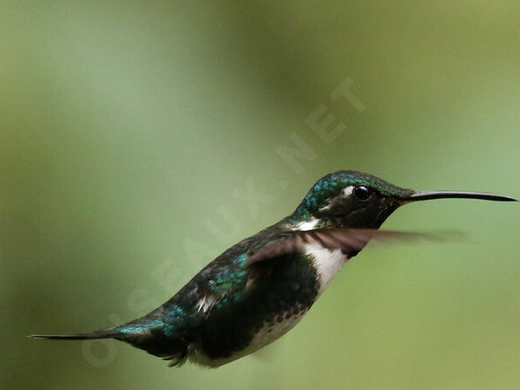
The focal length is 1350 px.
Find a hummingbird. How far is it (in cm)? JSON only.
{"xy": [272, 273], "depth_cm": 21.2}
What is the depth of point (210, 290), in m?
0.215
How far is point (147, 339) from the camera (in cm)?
21.4
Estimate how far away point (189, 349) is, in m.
0.220
